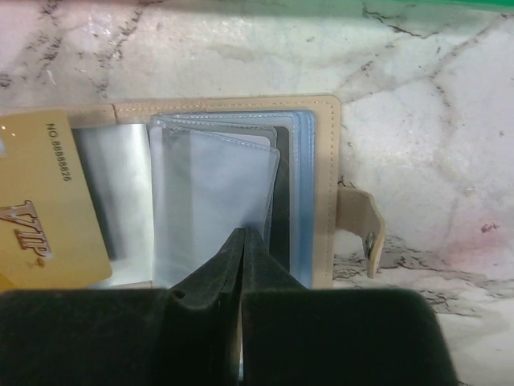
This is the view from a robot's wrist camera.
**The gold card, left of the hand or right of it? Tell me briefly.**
The gold card is positioned to the gripper's left.

